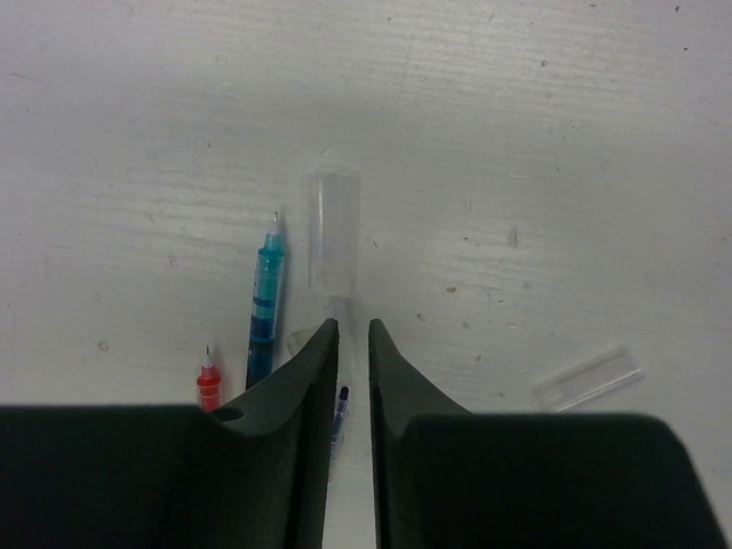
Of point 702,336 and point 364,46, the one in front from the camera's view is point 364,46.
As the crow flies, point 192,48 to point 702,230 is 7 in.
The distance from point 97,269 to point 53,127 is 2 in.
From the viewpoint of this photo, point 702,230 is 6 in away.
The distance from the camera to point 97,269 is 6 in.
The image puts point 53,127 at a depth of 6 in.
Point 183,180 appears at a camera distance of 6 in.
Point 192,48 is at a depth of 5 in.
